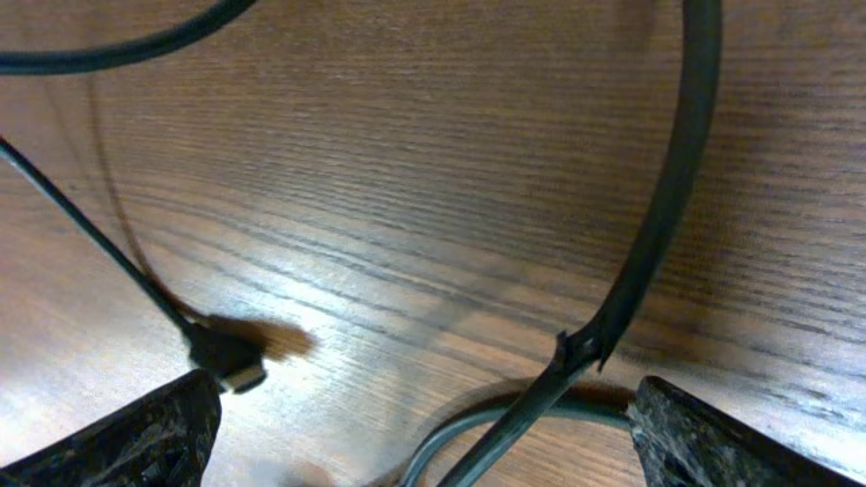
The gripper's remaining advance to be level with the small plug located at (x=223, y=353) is 0.071 m.
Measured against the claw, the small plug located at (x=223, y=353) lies left.
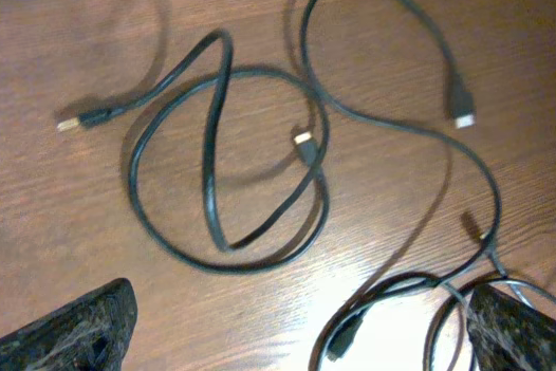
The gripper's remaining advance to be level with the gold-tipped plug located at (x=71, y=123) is 0.162 m.
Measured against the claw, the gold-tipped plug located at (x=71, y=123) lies left.
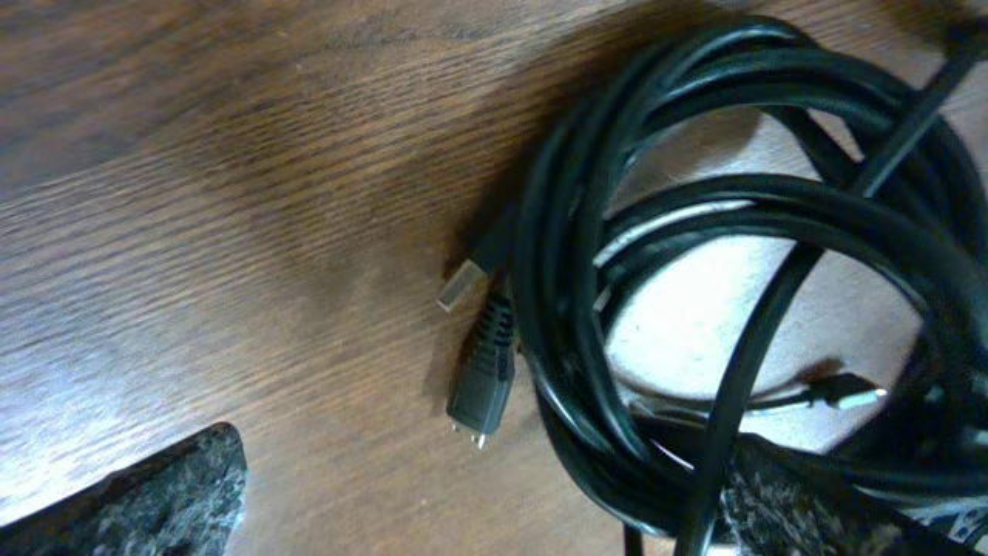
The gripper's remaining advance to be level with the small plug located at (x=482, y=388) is 0.037 m.
